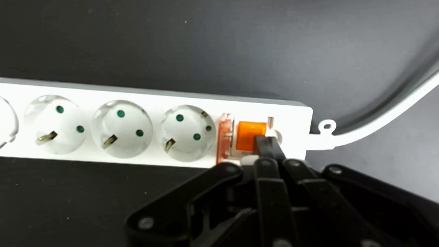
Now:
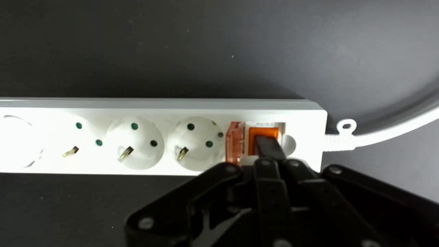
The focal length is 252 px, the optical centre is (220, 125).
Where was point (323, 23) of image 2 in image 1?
out of view
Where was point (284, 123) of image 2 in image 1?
moved
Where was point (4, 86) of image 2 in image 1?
out of view
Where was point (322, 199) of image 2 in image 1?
on the gripper
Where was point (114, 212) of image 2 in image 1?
[70, 200]
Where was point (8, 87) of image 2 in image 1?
out of view
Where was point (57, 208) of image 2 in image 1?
[3, 200]
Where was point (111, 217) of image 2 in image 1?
[67, 206]
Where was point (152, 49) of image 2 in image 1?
[102, 17]
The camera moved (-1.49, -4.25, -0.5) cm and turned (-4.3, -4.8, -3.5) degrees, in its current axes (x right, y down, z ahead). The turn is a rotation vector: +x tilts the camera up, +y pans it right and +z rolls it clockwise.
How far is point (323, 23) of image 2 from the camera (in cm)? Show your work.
In image 1: out of view, so can't triangulate
Depth by eye ~ 18.4 cm
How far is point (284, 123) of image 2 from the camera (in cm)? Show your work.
In image 1: it moved, so can't triangulate
Depth by eye ~ 17.4 cm
